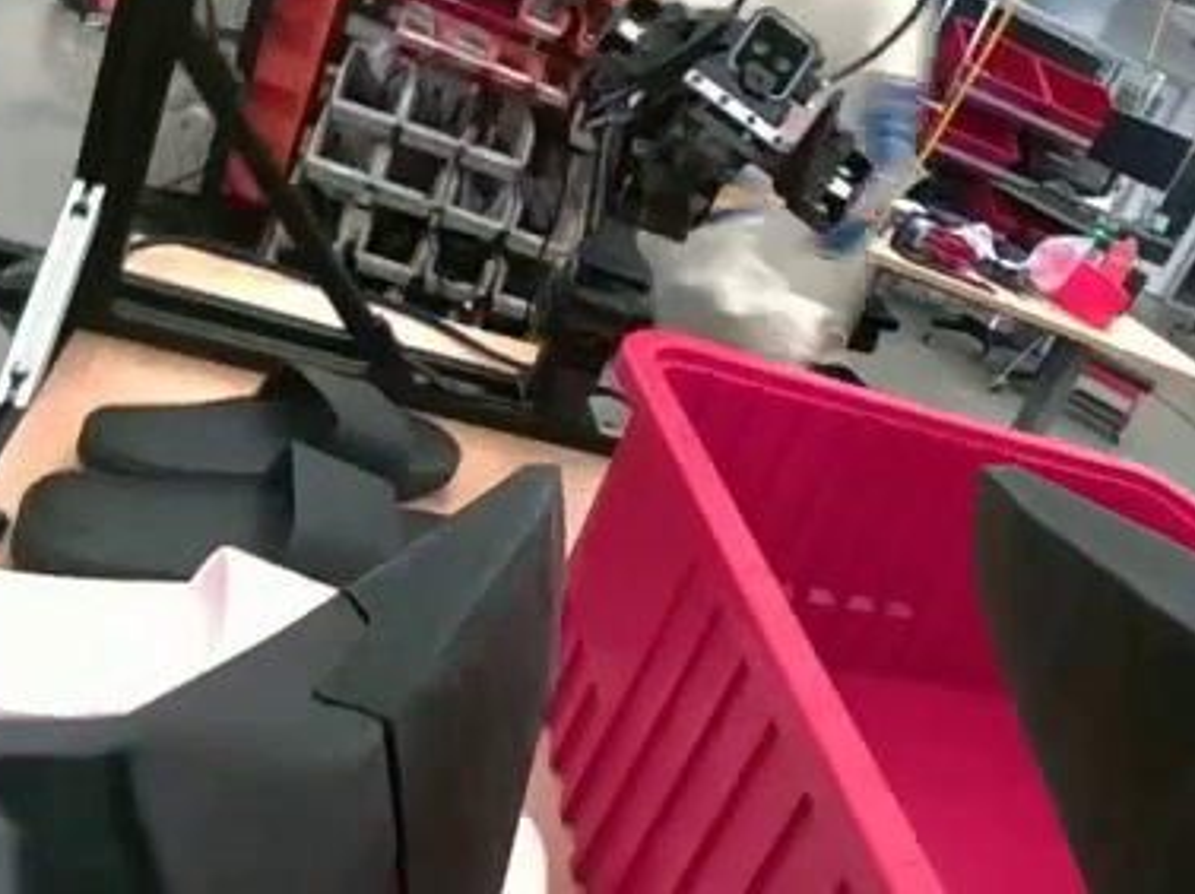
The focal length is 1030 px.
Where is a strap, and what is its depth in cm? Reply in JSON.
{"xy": [356, 423], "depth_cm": 64.6}
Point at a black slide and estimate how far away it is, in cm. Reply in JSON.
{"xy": [223, 439], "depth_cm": 61.3}
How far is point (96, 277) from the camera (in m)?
0.698
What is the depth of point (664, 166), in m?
0.681
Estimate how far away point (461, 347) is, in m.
0.911
